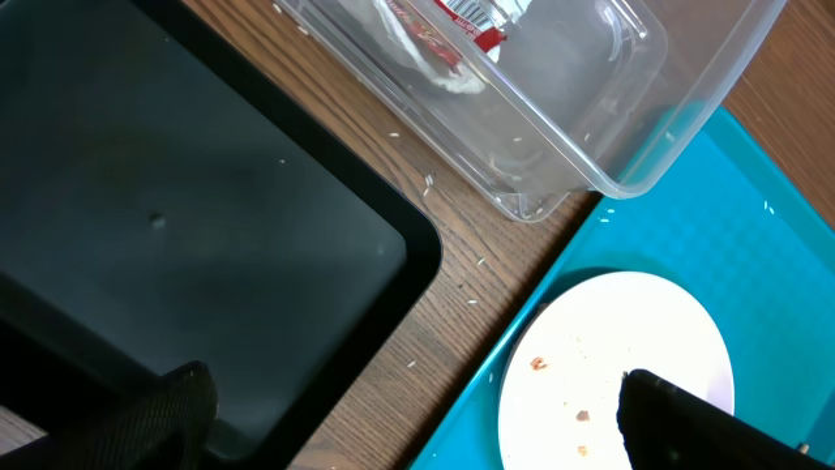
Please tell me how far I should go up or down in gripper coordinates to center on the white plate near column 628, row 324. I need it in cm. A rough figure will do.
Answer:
Down: 12 centimetres.
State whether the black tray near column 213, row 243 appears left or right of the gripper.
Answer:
Left.
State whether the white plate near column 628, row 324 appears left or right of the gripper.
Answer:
Right.
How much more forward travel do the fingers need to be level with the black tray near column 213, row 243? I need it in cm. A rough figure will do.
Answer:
14 centimetres.
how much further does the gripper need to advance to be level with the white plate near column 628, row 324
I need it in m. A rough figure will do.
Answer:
0.17 metres.
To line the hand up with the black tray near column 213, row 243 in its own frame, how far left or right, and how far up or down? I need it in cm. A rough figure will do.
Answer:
Left: 12 centimetres; down: 4 centimetres.
